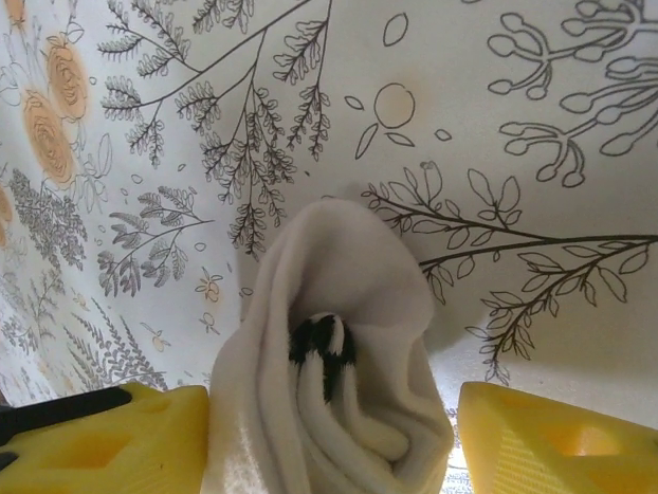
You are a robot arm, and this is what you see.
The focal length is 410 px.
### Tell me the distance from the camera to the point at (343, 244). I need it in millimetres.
98

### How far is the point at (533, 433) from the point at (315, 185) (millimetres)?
68

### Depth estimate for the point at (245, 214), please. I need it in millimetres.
122

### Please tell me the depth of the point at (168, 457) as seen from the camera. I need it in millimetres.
72

